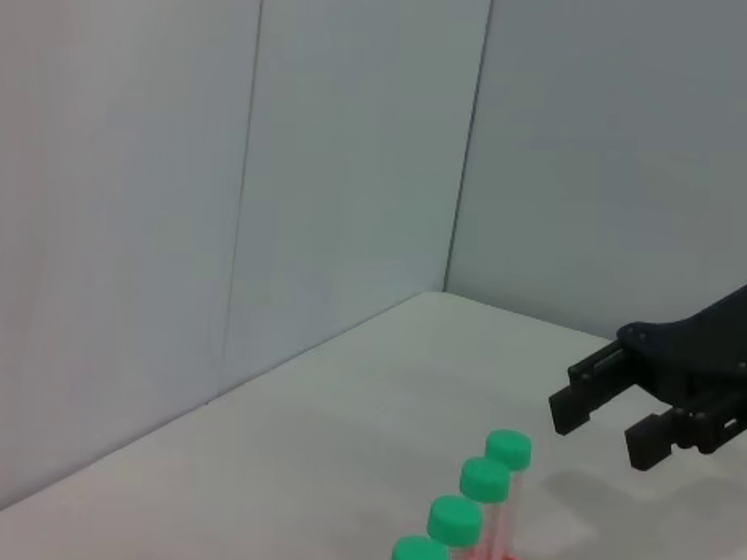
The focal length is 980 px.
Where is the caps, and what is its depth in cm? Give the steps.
Pixel: (484, 483)
Opposite edges: (460, 476), (509, 484)
Apparent size = sqrt((509 - 460)^2 + (484 - 476)^2) = 50 px
True size ≈ 2.1 cm
Distance from the camera = focal length * true size / apparent size = 980 * 2.1 / 50 = 41.2 cm
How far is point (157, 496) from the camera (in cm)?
57.6
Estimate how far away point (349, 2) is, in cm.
74.7
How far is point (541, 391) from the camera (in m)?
0.82
